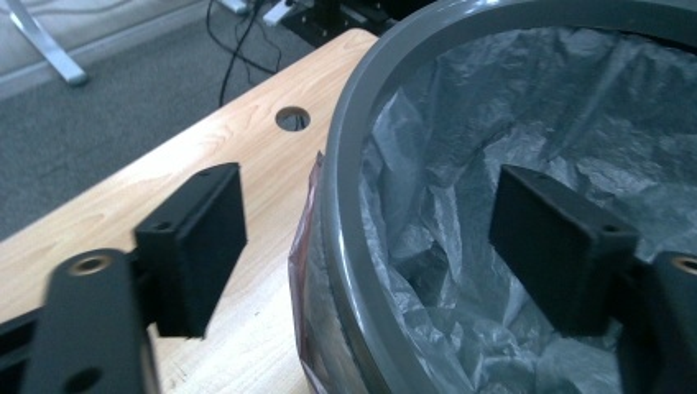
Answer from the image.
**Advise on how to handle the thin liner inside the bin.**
Grip it gently to avoid tearing.

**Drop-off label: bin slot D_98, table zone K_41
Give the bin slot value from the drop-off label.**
D_98

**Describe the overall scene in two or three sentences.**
A round bin with a grey rim and a crumpled translucent liner stands on a light wooden table. Two dark gripper fingers reach in from the left and right edges. Behind the table are a grey carpeted floor and some black cables.

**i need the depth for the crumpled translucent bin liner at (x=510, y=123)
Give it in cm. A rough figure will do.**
24cm

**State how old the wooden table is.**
The photo doesn't show how old the table is, so I can't tell.

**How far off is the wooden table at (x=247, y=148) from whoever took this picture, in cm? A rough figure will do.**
47cm

